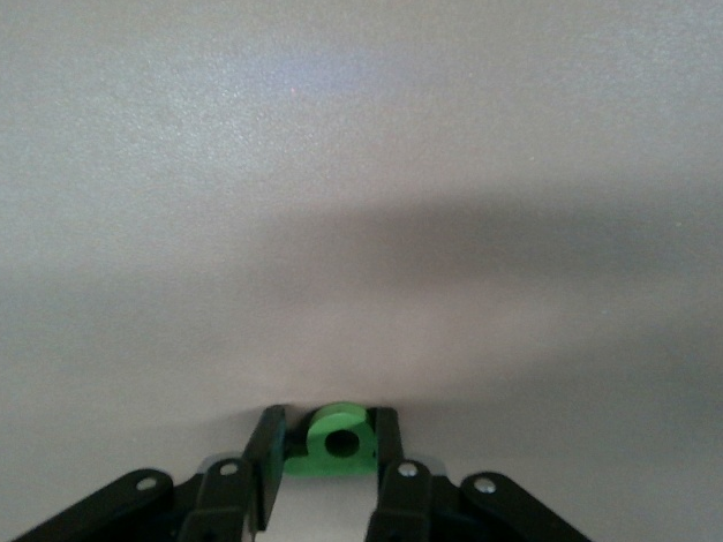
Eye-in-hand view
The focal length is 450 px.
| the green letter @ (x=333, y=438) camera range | 15 cm |
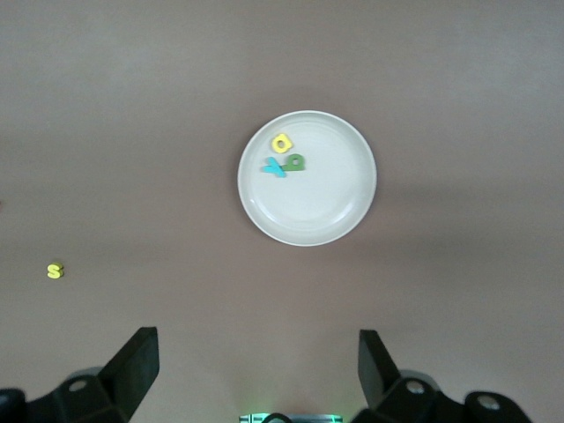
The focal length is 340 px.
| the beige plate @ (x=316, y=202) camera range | 52 cm |
